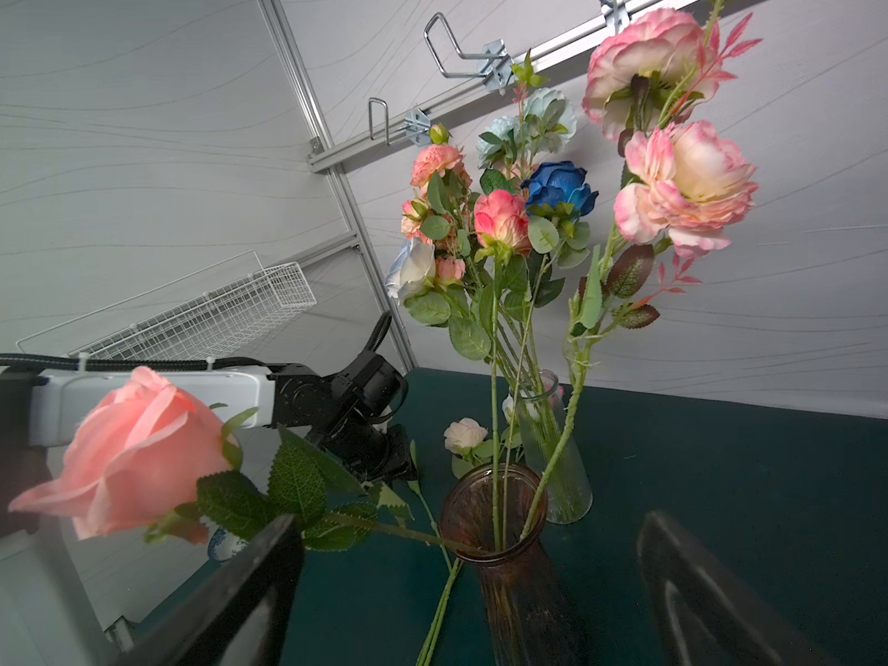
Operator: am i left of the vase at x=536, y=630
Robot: Yes.
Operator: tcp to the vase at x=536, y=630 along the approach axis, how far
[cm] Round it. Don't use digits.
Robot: Thirteen centimetres.
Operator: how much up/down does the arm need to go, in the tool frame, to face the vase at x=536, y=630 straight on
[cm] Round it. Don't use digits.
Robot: Thirty-one centimetres down.
